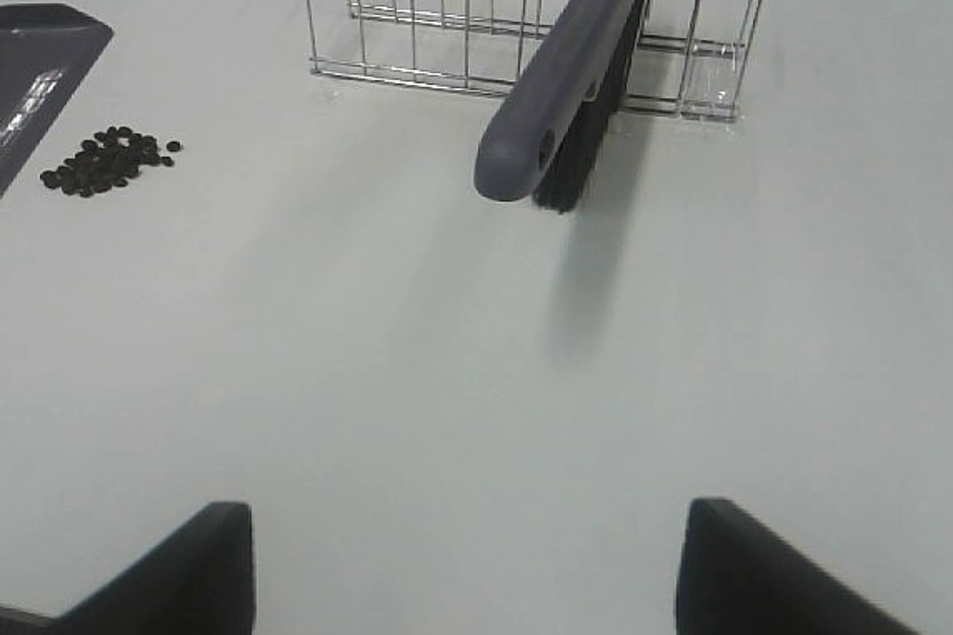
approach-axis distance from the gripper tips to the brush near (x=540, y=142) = 241 millimeters
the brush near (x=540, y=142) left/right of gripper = Right
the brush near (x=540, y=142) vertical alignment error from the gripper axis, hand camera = Up 28 millimeters
